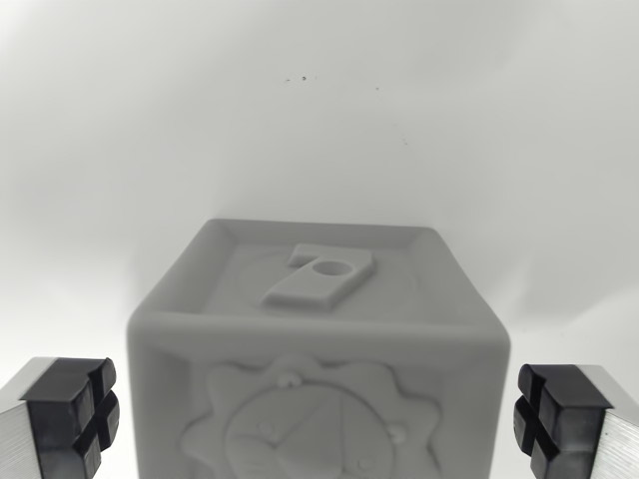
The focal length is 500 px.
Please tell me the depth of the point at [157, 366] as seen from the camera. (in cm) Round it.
7 centimeters or so.
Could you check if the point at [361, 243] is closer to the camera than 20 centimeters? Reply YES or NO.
YES
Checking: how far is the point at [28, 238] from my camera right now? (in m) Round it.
I'd say 0.12 meters.
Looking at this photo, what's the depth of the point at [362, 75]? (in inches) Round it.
4 inches, roughly.
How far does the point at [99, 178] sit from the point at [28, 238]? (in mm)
It's about 24 millimeters.
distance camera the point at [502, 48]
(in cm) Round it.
11 centimeters or so.
